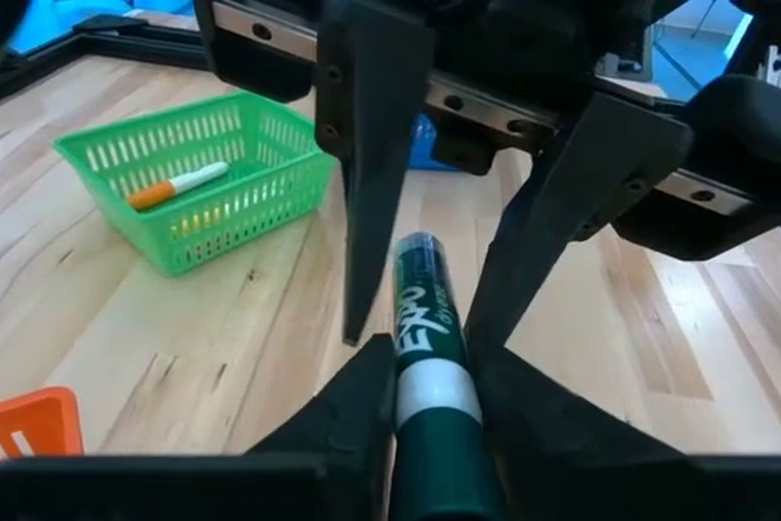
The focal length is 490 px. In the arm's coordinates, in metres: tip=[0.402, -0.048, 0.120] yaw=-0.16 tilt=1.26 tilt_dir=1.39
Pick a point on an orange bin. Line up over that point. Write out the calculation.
Orange bin: at (27, 427)
Spot straight below the gripper: (434, 359)
Error right in the image ~ -0.134 m
Error up in the image ~ 0.026 m (measured parallel to the ground, though from here the point appears below the landing spot)
Image right, in the arm's axes = (cos(yaw), sin(yaw)) = (cos(-0.16), sin(-0.16)) = (0.987, -0.159)
Image up, in the arm's axes = (-sin(yaw), cos(yaw)) = (0.159, 0.987)
Move = error right * image right + error up * image up = -0.134 * (0.987, -0.159) + 0.026 * (0.159, 0.987) = (-0.128, 0.047) m
Goal = tip + move = (0.402, -0.048) + (-0.128, 0.047) = (0.274, -0.001) m
Distance to move = sqrt((-0.128)**2 + 0.047**2) = 0.136 m
Already lined up (within 0.02 m)? 0.136 >= 0.02, so no
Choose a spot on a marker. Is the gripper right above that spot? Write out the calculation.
Marker: at (161, 192)
Spot straight below the gripper: (434, 359)
Error right in the image ~ -0.170 m
Error up in the image ~ 0.236 m
Image right, in the arm's axes = (cos(yaw), sin(yaw)) = (cos(-0.16), sin(-0.16)) = (0.987, -0.159)
Image up, in the arm's axes = (-sin(yaw), cos(yaw)) = (0.159, 0.987)
Move = error right * image right + error up * image up = -0.170 * (0.987, -0.159) + 0.236 * (0.159, 0.987) = (-0.130, 0.260) m
Goal = tip + move = (0.402, -0.048) + (-0.130, 0.260) = (0.272, 0.212) m
Distance to move = sqrt((-0.130)**2 + 0.260**2) = 0.291 m
Lined up (within 0.02 m)? 0.291 >= 0.02, so no
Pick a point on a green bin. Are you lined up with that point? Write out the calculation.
Green bin: at (241, 129)
Spot straight below the gripper: (434, 359)
Error right in the image ~ -0.126 m
Error up in the image ~ 0.305 m
Image right, in the arm's axes = (cos(yaw), sin(yaw)) = (cos(-0.16), sin(-0.16)) = (0.987, -0.159)
Image up, in the arm's axes = (-sin(yaw), cos(yaw)) = (0.159, 0.987)
Move = error right * image right + error up * image up = -0.126 * (0.987, -0.159) + 0.305 * (0.159, 0.987) = (-0.076, 0.321) m
Goal = tip + move = (0.402, -0.048) + (-0.076, 0.321) = (0.326, 0.273) m
Distance to move = sqrt((-0.076)**2 + 0.321**2) = 0.330 m
Lined up (within 0.02 m)? 0.330 >= 0.02, so no
